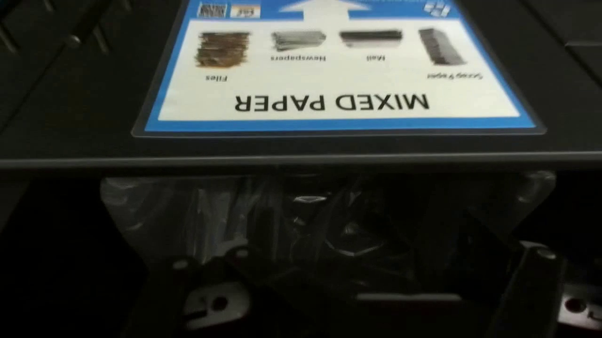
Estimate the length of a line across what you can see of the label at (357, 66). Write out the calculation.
Actual size ≈ 28.3 cm
Opposite edges: (167, 66), (496, 66)
Size in pixels = 496 - 167 = 329 px
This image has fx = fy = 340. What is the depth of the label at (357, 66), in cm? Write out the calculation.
Depth = focal length * actual size / size in pixels = 340 * 28.3 / 329 = 29.2 cm
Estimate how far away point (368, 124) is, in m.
0.252
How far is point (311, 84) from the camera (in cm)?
27.9
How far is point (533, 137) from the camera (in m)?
0.248
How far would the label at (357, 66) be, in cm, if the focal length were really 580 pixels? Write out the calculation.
Depth = focal length * actual size / size in pixels = 580 * 28.3 / 329 = 49.9 cm
